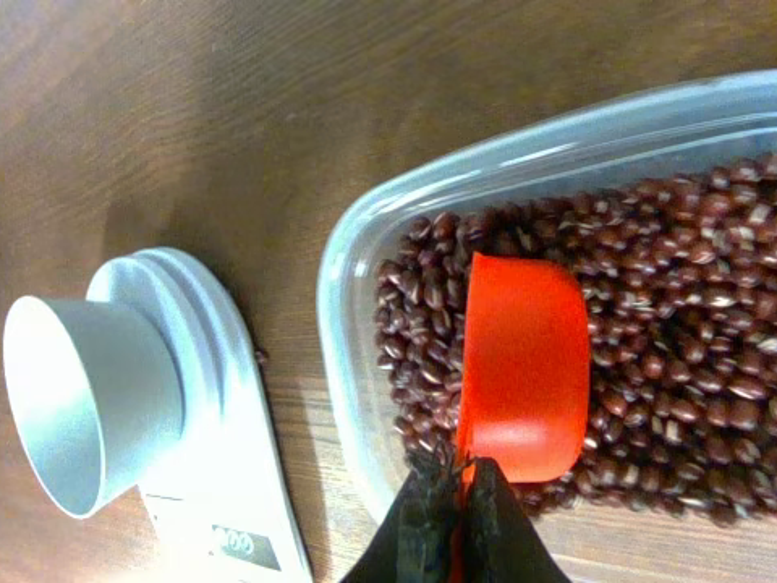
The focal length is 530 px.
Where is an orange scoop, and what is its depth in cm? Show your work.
Pixel: (526, 340)
Edge pixels: (465, 366), (588, 375)
Size in pixels = √((588 - 465)² + (375 - 366)²) = 123 px
Physical size ≈ 2.7 cm
Distance from the camera = focal length × physical size / size in pixels = 530 × 2.7 / 123 = 11.6 cm
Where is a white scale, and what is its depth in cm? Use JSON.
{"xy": [214, 493], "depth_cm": 31.8}
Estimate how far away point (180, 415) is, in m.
0.28
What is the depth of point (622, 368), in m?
0.14
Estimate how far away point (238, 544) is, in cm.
31.9
